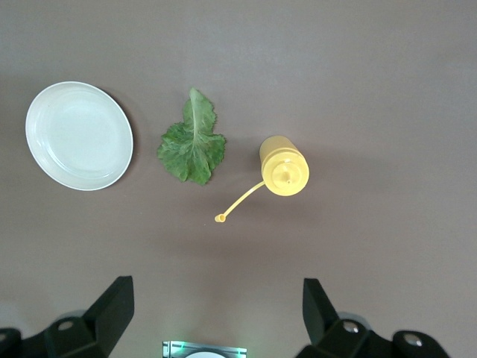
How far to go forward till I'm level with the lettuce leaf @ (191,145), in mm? Approx. 372 millimeters.
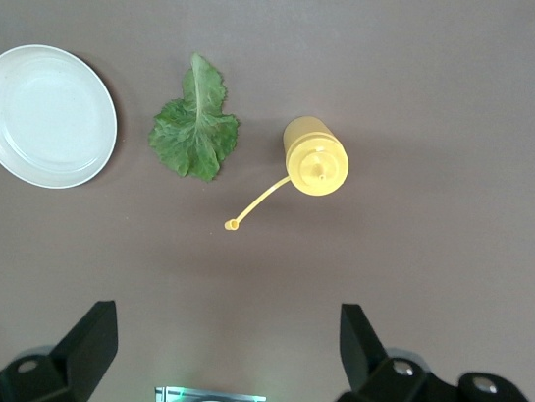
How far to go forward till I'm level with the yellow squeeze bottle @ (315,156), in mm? Approx. 215 millimeters.
